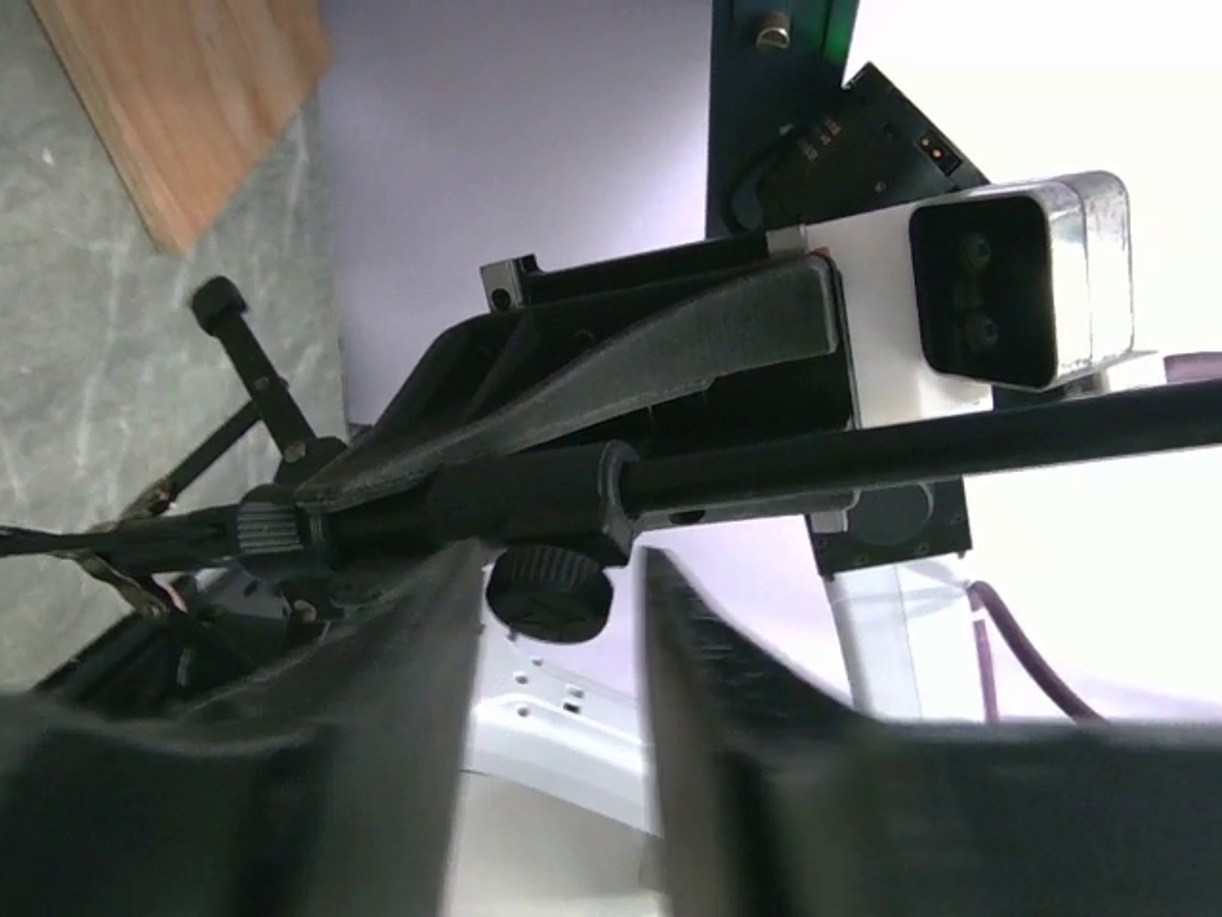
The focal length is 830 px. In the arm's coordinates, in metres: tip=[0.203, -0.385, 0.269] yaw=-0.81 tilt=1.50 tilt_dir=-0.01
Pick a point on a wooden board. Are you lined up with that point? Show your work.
Wooden board: pixel (193, 71)
Spot straight below the gripper: (560, 560)
Gap right in the image: about 0.253 m, after correcting for the viewing angle (in raw pixels, the point is left of the landing spot)
Gap up in the image: about 0.186 m
Image right, in the arm's axes = (cos(yaw), sin(yaw)) = (cos(-0.81), sin(-0.81)) = (0.689, -0.724)
Image up, in the arm's axes = (-sin(yaw), cos(yaw)) = (0.724, 0.689)
Move = gap right * image right + gap up * image up = 0.253 * (0.689, -0.724) + 0.186 * (0.724, 0.689) = (0.309, -0.055) m
New position = tip + move = (0.203, -0.385) + (0.309, -0.055) = (0.512, -0.440) m
Distance to move = sqrt(0.309^2 + (-0.055)^2) = 0.314 m
Lined up (within 0.02 m)? 0.314 >= 0.02, so no
